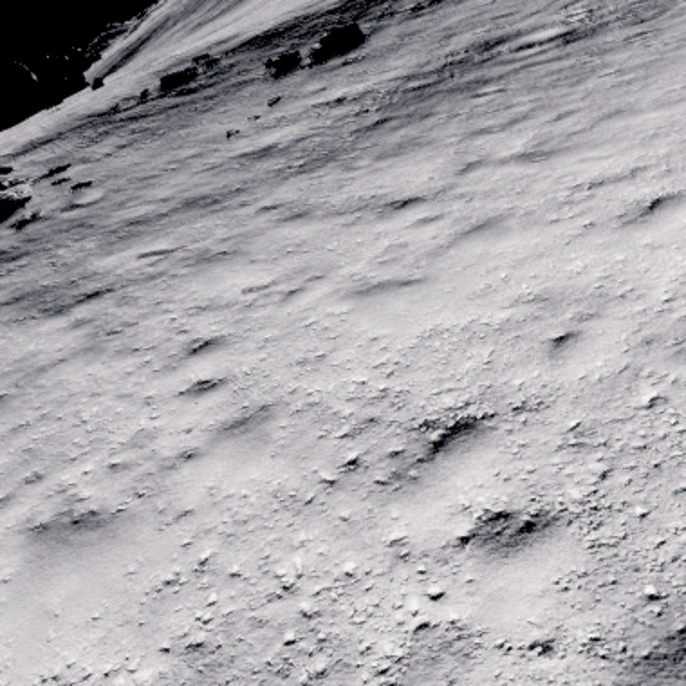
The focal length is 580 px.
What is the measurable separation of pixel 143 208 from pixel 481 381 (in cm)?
1198

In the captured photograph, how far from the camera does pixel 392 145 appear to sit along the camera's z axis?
41.6 feet

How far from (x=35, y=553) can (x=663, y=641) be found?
16.4 feet

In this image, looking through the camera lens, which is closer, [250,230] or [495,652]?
[495,652]

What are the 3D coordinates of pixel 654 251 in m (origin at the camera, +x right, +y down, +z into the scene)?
(3.24, -0.96, 5.84)

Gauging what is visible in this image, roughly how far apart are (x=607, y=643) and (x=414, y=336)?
356 cm

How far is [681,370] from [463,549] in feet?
7.14

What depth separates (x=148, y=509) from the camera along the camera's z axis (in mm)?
5341

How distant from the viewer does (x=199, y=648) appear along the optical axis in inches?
157

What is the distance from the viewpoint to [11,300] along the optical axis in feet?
38.8

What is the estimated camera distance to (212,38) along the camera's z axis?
34605 millimetres

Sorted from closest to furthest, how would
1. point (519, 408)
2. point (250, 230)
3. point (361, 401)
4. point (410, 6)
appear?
point (519, 408) → point (361, 401) → point (250, 230) → point (410, 6)

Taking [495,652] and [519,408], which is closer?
[495,652]

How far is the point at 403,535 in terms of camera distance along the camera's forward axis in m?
4.12

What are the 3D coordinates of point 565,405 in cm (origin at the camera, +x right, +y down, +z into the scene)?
(175, 47, 453)

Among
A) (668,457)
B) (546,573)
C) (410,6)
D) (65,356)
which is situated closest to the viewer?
(546,573)

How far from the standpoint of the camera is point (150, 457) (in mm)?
6024

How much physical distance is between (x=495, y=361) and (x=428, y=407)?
0.78 metres

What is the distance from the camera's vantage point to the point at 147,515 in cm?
529

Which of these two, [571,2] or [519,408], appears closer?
[519,408]

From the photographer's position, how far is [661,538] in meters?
3.35

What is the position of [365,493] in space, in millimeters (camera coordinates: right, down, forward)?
(181, 1144, 4566)

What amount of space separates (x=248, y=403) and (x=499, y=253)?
3.51 metres
